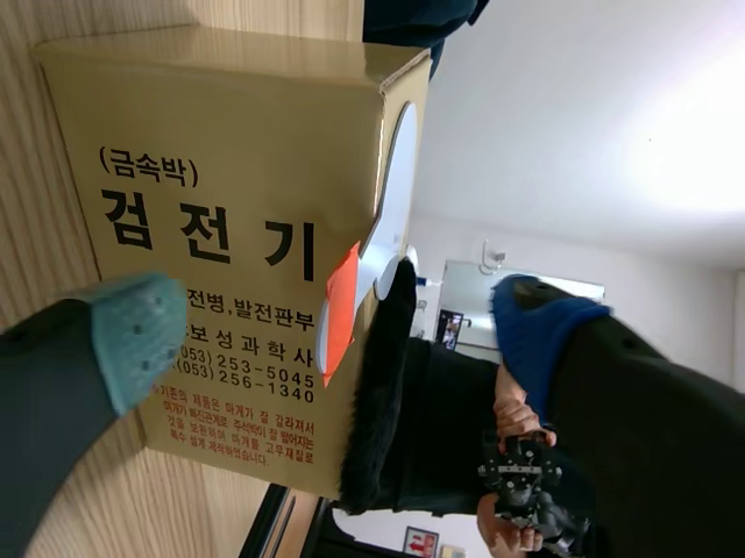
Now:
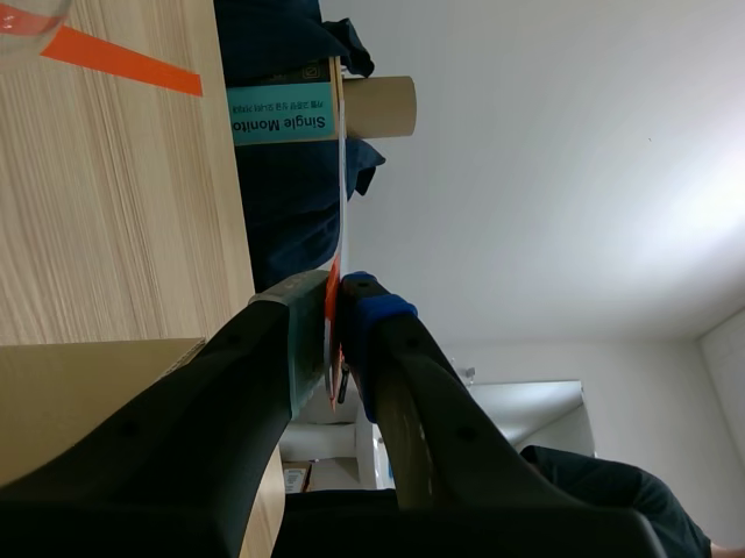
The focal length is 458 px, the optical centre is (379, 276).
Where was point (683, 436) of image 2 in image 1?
[685, 356]
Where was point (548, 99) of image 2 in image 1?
out of view
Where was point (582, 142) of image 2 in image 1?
[707, 21]
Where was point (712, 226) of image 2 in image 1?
out of view
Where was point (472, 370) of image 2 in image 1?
[502, 255]
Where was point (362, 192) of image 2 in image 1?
[471, 23]
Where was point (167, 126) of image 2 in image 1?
out of view
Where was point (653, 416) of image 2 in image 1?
[663, 333]
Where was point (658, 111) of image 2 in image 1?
out of view
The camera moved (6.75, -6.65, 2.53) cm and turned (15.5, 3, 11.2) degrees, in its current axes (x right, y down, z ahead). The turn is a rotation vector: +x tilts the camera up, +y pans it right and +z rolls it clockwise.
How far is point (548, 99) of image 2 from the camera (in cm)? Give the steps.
Same point in image 1: out of view, so can't triangulate
Depth by eye ≈ 110.6 cm
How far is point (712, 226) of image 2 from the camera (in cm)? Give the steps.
Same point in image 1: out of view, so can't triangulate
Depth by eye ≈ 152.7 cm
